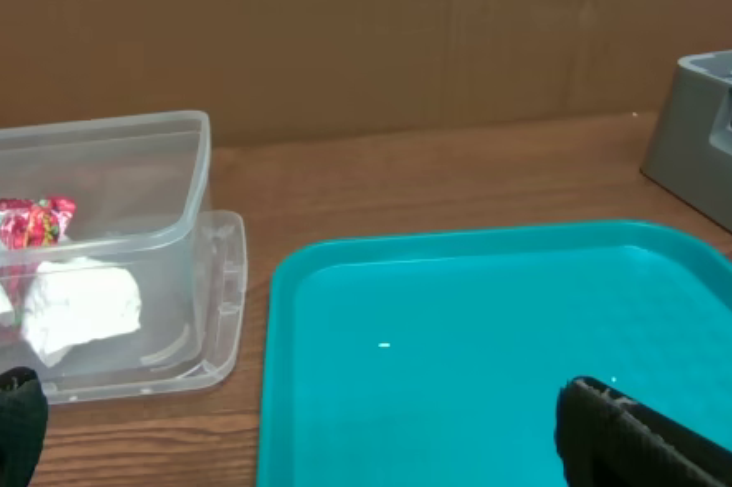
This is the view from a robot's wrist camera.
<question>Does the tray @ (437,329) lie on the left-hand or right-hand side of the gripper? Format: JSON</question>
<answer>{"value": "right"}</answer>
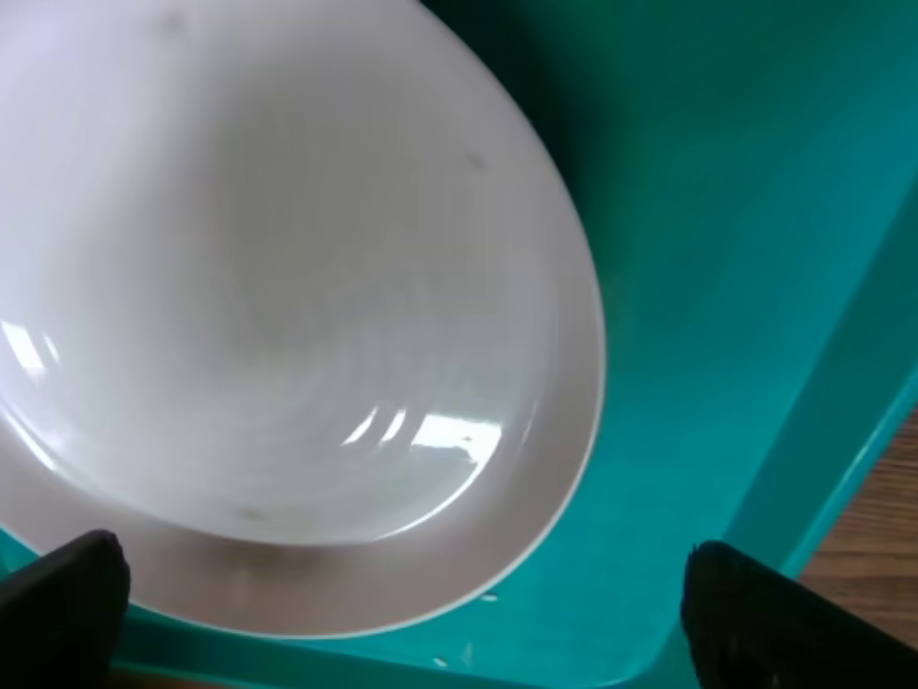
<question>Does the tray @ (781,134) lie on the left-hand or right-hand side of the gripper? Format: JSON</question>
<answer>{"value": "right"}</answer>
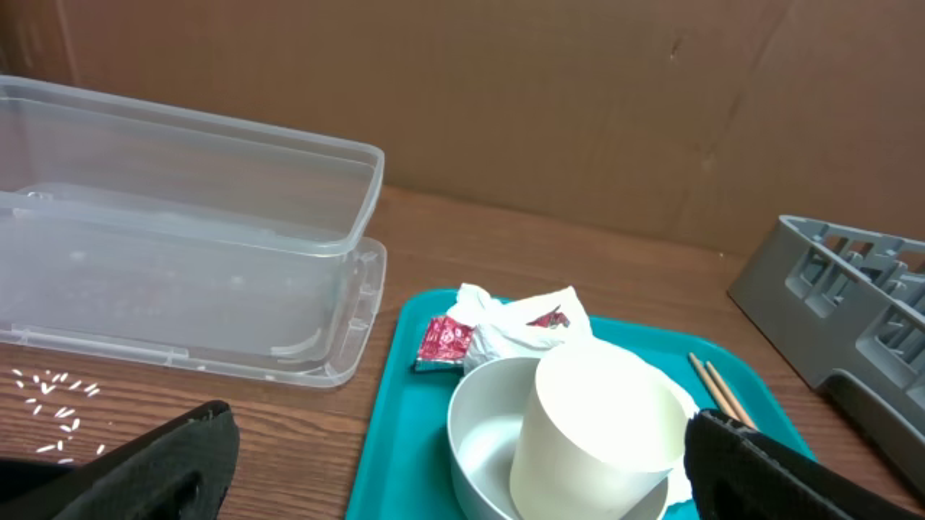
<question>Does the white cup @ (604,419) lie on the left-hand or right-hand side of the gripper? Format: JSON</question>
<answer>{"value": "right"}</answer>
